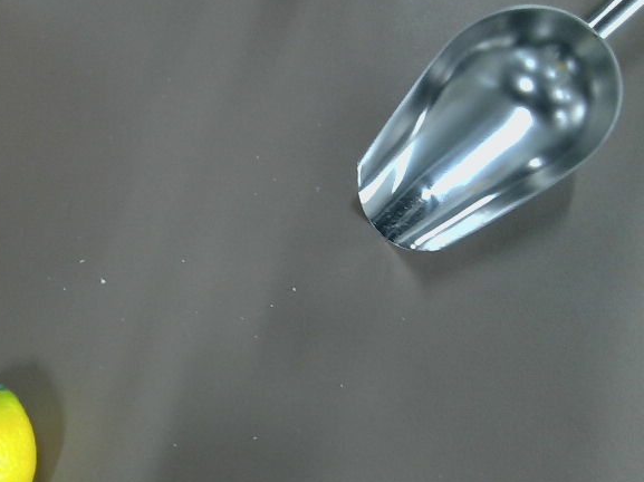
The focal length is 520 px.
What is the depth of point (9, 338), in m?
0.316
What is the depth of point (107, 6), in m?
0.357
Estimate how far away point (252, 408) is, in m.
0.293
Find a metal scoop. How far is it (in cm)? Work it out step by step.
Position in the image: (518, 98)
Endpoints: (462, 31), (555, 182)
Span in the image = √((555 − 462)² + (182 − 31)²) = 177 px
Physical span ≈ 9.6 cm
Distance = focal length × physical span / span in the image = 520 × 9.6 / 177 = 28.2 cm
